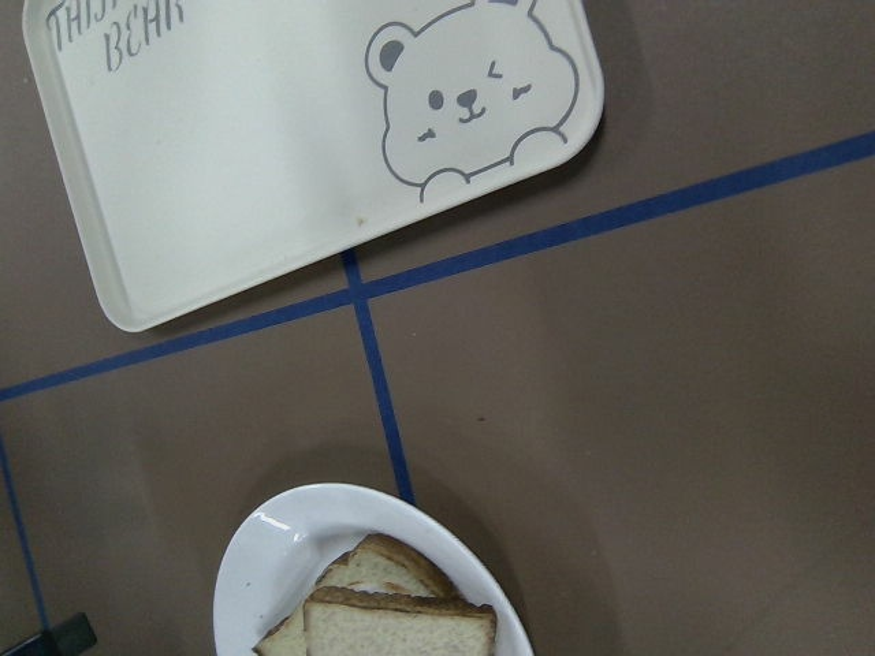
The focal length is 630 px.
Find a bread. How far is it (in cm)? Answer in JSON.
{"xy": [347, 622], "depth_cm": 34.9}
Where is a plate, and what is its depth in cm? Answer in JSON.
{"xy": [238, 140], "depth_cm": 40.4}
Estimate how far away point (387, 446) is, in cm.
38.8
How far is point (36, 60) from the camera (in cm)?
46.9
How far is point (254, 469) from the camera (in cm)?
43.3
